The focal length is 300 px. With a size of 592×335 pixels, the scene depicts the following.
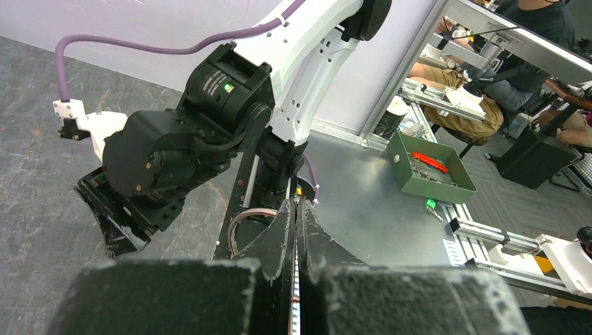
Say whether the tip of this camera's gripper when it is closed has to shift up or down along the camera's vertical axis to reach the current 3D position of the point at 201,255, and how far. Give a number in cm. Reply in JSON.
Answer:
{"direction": "down", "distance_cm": 12.2}

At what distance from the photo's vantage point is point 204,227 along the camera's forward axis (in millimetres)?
523

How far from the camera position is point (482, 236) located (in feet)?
2.402

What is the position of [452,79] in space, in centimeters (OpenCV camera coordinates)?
(74.5, -43.7, 147.0)

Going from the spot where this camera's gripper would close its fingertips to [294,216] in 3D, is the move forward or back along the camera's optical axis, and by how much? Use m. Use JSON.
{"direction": "back", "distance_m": 0.028}

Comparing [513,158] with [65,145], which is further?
[513,158]

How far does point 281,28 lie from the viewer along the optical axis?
0.311 m

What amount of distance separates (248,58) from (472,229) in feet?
2.246

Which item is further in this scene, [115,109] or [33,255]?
[115,109]

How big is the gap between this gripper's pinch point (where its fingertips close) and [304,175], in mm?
553

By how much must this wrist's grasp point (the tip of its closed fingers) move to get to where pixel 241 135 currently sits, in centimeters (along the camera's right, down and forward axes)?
(-5.6, -5.0, 14.4)

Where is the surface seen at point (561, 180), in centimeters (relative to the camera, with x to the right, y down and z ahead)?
(281.6, 13.3, 322.2)

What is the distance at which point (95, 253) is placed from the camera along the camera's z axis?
434 millimetres

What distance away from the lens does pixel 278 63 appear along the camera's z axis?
301 millimetres

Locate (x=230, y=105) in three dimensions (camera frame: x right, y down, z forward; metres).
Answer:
(-0.065, -0.058, 0.278)

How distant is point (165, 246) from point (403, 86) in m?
1.113

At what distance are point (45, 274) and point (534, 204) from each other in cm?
328.9

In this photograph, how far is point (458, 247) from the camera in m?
0.701

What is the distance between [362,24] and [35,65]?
724 millimetres

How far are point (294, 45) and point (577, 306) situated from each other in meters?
0.970

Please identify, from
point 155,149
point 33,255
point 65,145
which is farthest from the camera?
point 65,145

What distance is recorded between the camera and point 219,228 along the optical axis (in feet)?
1.747

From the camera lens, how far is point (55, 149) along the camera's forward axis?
532 millimetres

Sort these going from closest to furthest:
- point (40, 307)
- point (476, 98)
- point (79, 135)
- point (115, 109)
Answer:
point (79, 135) < point (40, 307) < point (115, 109) < point (476, 98)

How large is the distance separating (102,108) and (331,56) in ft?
1.679

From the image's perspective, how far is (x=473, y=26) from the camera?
77.1 centimetres

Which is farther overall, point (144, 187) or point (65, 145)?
point (65, 145)
